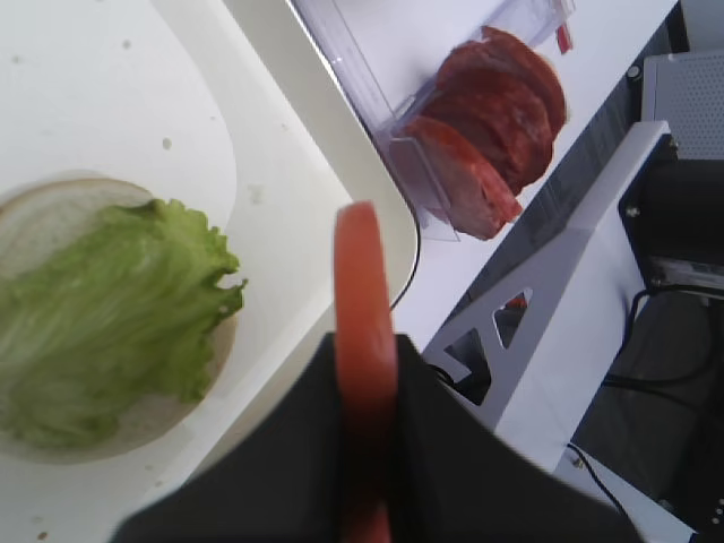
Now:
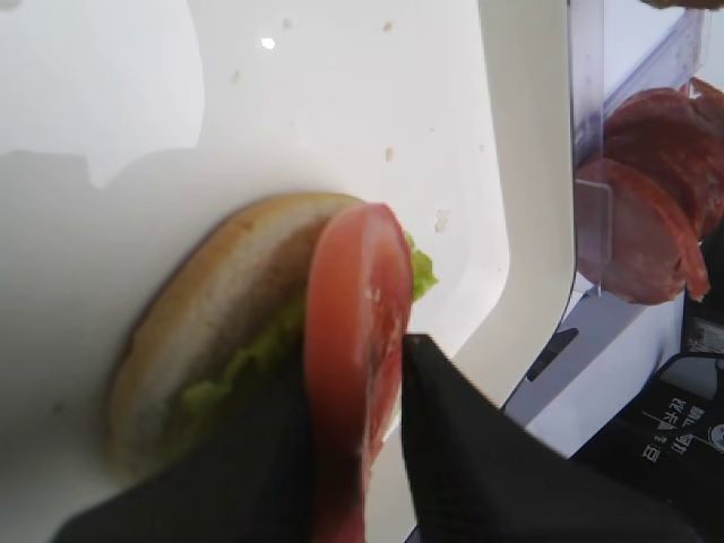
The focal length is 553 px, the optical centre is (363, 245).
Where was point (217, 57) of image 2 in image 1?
out of view
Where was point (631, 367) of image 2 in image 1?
[600, 316]
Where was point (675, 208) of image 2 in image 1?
[466, 144]
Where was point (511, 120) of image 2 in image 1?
[300, 98]
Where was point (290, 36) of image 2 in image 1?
[22, 68]
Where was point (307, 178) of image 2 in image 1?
[78, 173]
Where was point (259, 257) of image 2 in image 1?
[10, 233]
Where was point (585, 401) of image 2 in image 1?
[567, 358]
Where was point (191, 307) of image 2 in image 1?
out of view
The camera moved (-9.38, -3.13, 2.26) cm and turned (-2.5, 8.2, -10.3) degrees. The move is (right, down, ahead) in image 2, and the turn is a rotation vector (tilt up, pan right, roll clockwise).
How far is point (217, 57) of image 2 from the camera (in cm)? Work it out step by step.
Same point in image 1: out of view, so can't triangulate
Depth by eye ≈ 11.1 cm
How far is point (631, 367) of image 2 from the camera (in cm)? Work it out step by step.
Same point in image 1: (600, 316)
Lens distortion: small
Without the rotation = (600, 316) rotated by (2.5, -8.2, 10.3) degrees = (497, 321)
Parallax in x = 497 − 631 = -134 px
Pixels from centre = 497 − 363 = 134 px
Depth = (focal length × move right − pixels from centre × move ahead) / parallax = (553 × (-9.38) − 134 × 2.26) / (-134) = (-5187.14 − 302.84) / (-134) = -5489.98 / (-134) = 41.0 cm
